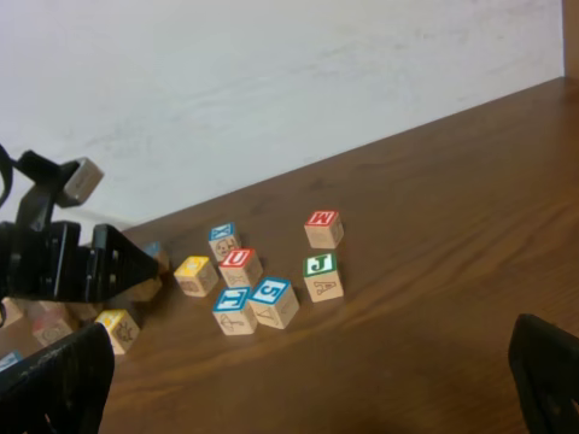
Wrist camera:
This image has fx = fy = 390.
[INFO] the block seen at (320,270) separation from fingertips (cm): 25.2
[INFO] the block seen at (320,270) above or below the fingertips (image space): above
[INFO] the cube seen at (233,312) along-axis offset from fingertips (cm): 19.8
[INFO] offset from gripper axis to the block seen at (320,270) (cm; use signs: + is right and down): 1.3, 11.7
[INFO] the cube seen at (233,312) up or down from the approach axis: down
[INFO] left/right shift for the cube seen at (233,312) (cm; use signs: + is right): -6.2
